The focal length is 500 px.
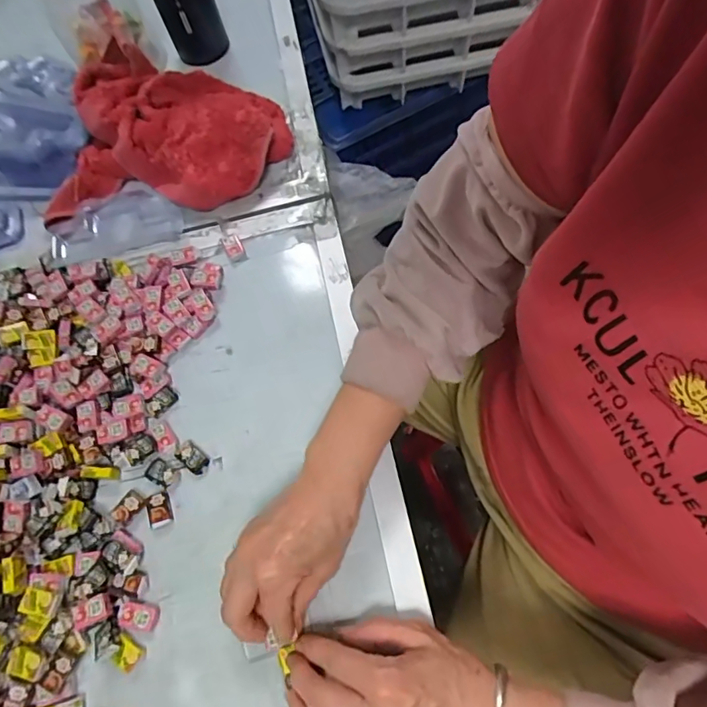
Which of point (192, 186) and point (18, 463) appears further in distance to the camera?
point (192, 186)

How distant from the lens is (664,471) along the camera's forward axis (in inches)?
8.74

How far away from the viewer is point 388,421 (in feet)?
1.173

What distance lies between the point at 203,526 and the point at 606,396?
1.038 feet

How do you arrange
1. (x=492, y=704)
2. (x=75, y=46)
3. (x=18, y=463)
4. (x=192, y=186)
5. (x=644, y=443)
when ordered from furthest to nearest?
(x=75, y=46), (x=192, y=186), (x=18, y=463), (x=492, y=704), (x=644, y=443)

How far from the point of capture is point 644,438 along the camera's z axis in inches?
9.02

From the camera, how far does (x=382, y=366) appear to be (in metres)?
0.350

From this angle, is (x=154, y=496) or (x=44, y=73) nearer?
(x=154, y=496)

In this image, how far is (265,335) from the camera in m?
0.461

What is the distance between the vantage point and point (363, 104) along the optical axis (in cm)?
83.7

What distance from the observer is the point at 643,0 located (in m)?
0.182

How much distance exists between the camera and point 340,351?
0.452 m

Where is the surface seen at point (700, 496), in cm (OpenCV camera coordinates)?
(14.5, 6.0, 21.0)

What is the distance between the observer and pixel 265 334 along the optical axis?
18.16 inches

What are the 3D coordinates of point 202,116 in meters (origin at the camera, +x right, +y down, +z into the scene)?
(-0.152, -0.238, 0.503)

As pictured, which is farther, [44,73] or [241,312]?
[44,73]

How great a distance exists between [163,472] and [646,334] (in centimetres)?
36.5

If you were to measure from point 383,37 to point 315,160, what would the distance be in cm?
34.1

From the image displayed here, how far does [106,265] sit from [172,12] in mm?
291

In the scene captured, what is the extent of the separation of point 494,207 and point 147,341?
0.319 m

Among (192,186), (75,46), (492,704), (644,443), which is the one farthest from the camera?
(75,46)

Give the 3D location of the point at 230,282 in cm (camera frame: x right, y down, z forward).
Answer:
(-12.0, -6.8, 48.6)

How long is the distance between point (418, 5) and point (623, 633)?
77.8 cm
